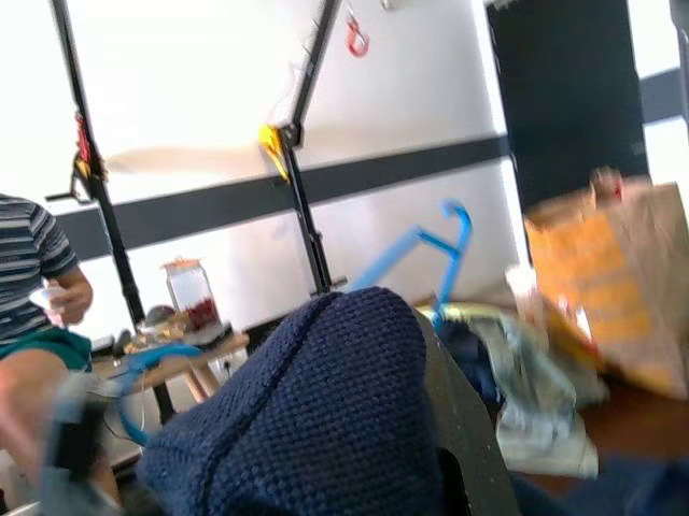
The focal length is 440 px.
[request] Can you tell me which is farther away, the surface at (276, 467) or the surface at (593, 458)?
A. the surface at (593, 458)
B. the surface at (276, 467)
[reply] A.
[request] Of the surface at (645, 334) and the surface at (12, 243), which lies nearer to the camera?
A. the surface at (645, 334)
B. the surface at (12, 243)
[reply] A.
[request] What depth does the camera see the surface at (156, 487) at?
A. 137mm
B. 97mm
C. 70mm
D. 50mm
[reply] C.
